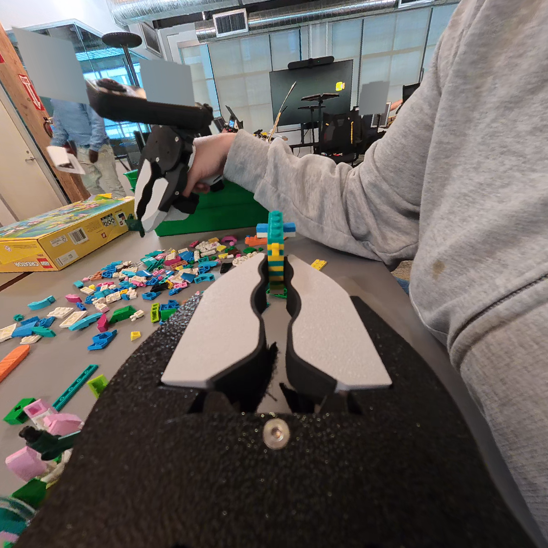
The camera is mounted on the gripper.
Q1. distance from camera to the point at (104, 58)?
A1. 4097 millimeters

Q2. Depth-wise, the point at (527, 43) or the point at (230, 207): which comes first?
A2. the point at (527, 43)

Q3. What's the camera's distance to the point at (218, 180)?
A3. 371 millimeters

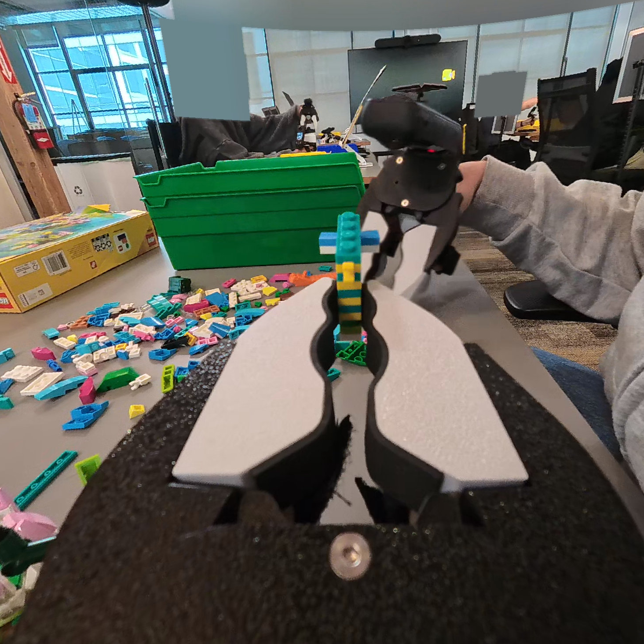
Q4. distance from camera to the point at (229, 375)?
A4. 87 millimeters

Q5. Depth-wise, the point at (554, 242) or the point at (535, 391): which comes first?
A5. the point at (535, 391)

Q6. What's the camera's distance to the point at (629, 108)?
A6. 1732 millimeters

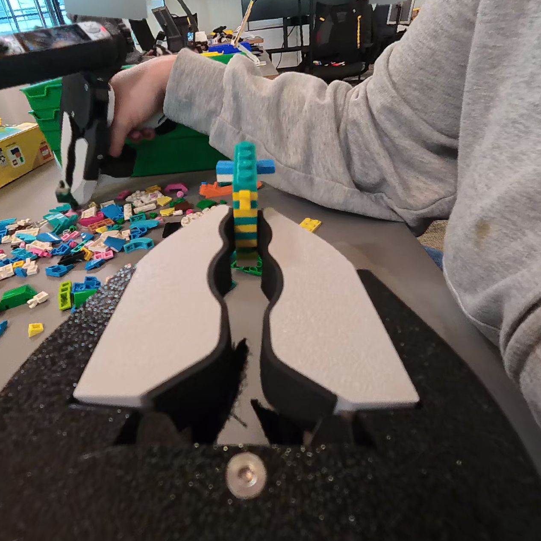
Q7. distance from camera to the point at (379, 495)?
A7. 53 millimeters

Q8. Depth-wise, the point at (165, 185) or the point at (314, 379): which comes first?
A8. the point at (314, 379)

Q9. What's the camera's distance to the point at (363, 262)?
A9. 278 millimeters

